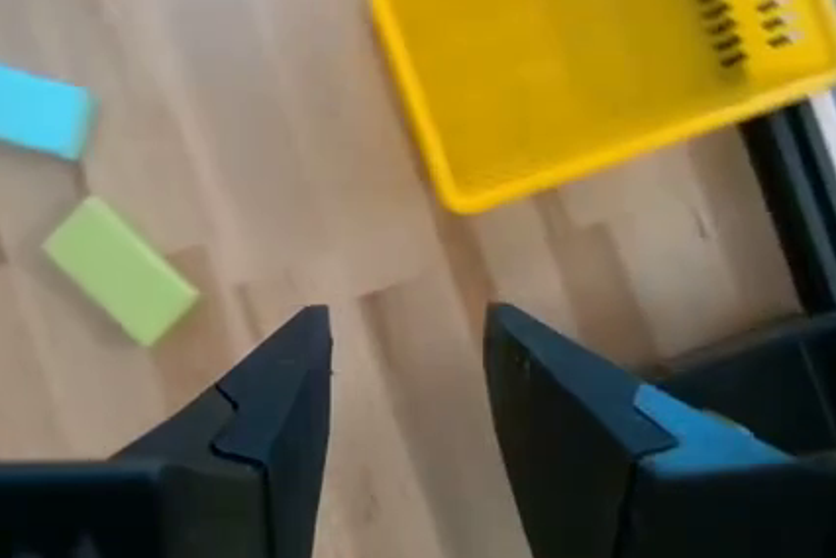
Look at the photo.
On which side, left or right, of the fingers is the light green block at 103,256?
left
How far does the arm still need to advance before the fingertips are even with the light green block at 103,256? In m, please. Digits only.
0.143
Which way is the yellow basket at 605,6, left or right of the gripper jaws?
right
How far in the gripper's pointing direction does the yellow basket lie beyond the fingertips? In m, please. Digits only.
0.197
